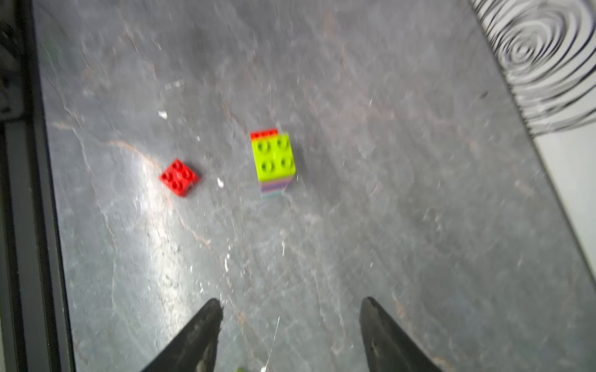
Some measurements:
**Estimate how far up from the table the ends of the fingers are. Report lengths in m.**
0.181

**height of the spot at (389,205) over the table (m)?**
0.000

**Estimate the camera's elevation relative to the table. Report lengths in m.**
0.282

